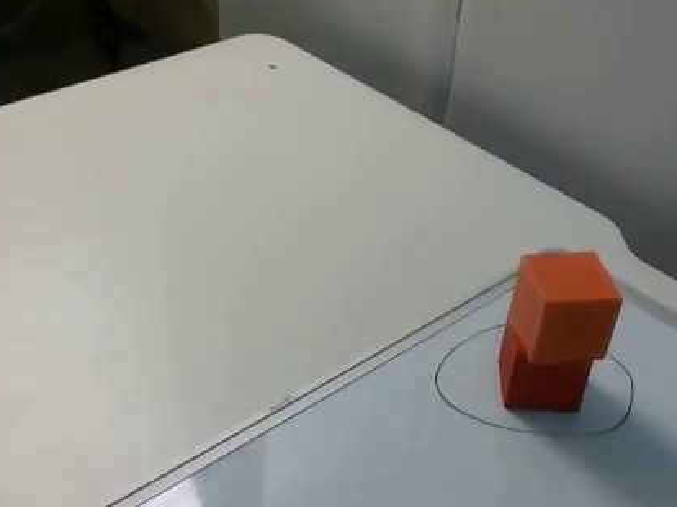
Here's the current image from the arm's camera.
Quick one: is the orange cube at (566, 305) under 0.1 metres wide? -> Yes.
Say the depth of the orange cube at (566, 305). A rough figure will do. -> 60 centimetres.
